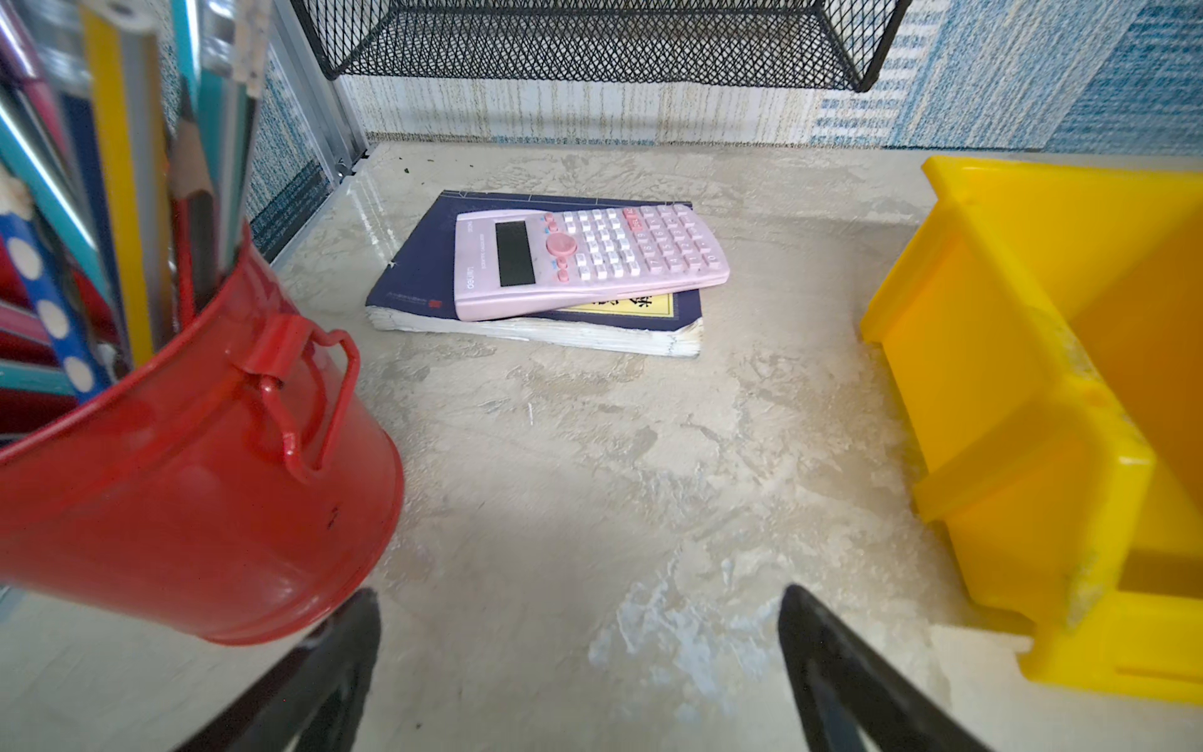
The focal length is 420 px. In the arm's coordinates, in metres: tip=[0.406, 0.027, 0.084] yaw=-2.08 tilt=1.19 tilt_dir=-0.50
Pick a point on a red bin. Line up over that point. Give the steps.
Red bin: pixel (202, 502)
Where the gripper would land: (579, 659)
Error right in the image ≈ -0.088 m
Error up in the image ≈ 0.020 m
Image right, in the arm's axes = (cos(yaw), sin(yaw)) = (cos(-2.08), sin(-2.08)) = (-0.487, -0.873)
Image up, in the arm's axes = (-sin(yaw), cos(yaw)) = (0.873, -0.487)
Move = error right * image right + error up * image up = -0.088 * (-0.487, -0.873) + 0.020 * (0.873, -0.487) = (0.060, 0.067) m
New position = tip + move = (0.406, 0.027) + (0.060, 0.067) = (0.466, 0.094) m
Distance to move = sqrt(0.060^2 + 0.067^2) = 0.090 m
Lined up already (within 0.02 m)? 0.090 >= 0.02, so no
